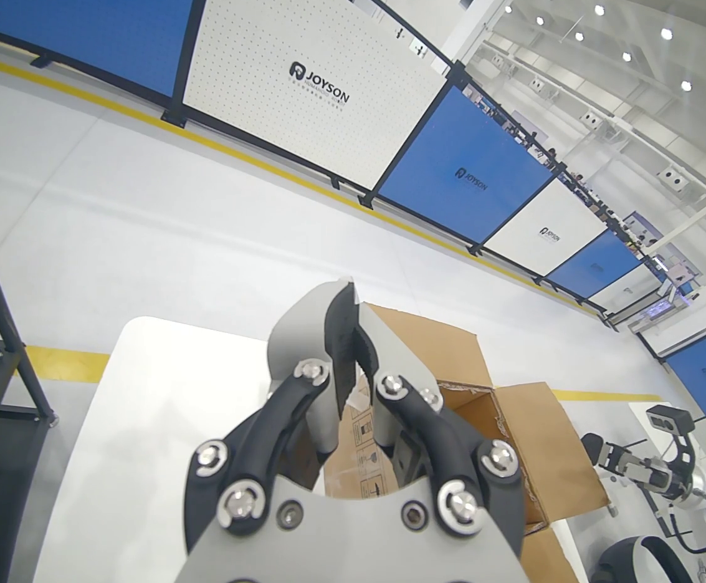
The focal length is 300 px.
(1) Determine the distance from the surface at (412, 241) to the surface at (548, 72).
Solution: About 4.8 meters, straight-line.
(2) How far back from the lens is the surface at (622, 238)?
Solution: Roughly 3.2 meters from the viewpoint.
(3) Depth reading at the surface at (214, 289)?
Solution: Depth: 1.3 meters.
